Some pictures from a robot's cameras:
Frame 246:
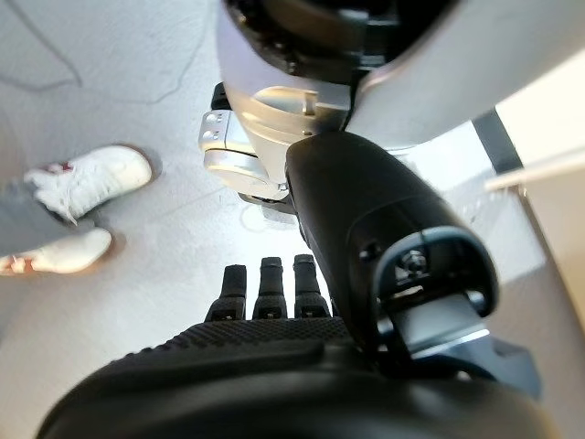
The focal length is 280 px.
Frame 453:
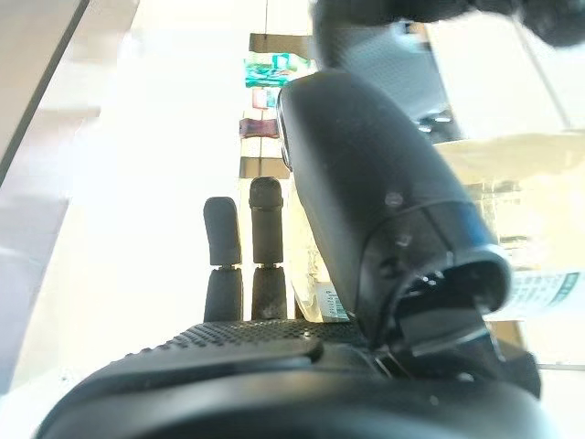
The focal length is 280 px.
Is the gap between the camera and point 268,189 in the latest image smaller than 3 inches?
no
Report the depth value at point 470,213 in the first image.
Along the camera's viewing axis, point 470,213 in the first image is 31.5 inches out.
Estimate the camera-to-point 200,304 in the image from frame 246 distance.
From where the picture was taken, point 200,304 in the image from frame 246 is about 28.1 inches away.
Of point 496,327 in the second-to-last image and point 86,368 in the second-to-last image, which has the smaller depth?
Looking at point 496,327 in the second-to-last image and point 86,368 in the second-to-last image, the camera sits closer to point 86,368 in the second-to-last image.
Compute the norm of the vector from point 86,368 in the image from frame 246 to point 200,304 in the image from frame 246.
The straight-line distance between point 86,368 in the image from frame 246 and point 200,304 in the image from frame 246 is 12.1 inches.
